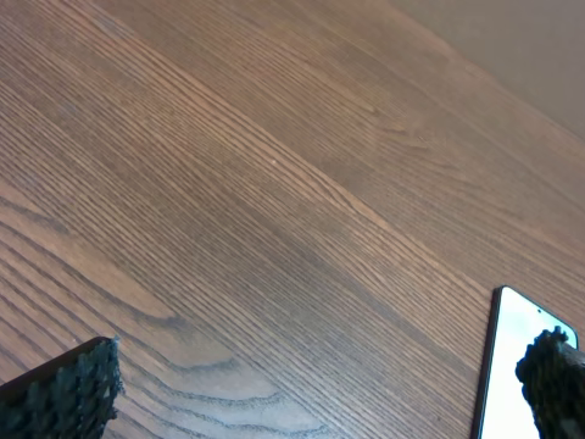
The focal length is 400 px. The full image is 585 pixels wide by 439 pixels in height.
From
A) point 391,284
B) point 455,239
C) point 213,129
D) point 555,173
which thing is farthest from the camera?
point 555,173

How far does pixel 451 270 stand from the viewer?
312 millimetres

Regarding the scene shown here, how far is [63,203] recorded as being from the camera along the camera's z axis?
0.24m

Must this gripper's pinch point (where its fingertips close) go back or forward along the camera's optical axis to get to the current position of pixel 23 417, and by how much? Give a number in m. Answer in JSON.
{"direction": "back", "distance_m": 0.021}

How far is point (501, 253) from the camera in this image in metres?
0.34

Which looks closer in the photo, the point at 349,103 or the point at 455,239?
the point at 455,239

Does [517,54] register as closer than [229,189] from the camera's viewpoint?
No

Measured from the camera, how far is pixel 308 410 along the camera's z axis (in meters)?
0.22

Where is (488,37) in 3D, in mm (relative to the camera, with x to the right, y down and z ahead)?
(270, -252, 531)

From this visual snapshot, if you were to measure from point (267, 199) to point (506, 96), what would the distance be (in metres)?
0.42

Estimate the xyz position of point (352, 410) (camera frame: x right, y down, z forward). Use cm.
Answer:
(3.5, 11.0, 22.6)

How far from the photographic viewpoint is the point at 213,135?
0.30 meters

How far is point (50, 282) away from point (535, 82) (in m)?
0.61

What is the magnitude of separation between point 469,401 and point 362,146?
8.65 inches

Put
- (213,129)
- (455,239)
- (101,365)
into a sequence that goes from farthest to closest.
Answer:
(455,239)
(213,129)
(101,365)

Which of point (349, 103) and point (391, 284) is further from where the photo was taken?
point (349, 103)

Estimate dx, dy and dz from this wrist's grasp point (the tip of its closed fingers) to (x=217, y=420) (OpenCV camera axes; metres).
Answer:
(-0.041, 0.067, 0.106)

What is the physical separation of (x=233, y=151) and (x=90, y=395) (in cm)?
23.0

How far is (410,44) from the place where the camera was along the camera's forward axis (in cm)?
50.7

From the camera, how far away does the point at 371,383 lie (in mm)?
238

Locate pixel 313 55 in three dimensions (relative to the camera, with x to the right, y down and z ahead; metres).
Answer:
(0.023, -0.171, 0.413)

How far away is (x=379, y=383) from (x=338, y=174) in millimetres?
163

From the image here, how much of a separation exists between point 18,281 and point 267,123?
0.21 meters

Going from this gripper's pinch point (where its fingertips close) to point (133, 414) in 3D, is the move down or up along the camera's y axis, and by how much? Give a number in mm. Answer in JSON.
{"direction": "down", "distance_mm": 59}

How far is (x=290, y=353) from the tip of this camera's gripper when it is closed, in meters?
0.14

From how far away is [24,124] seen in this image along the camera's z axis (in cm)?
25.6

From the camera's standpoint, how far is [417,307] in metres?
0.28
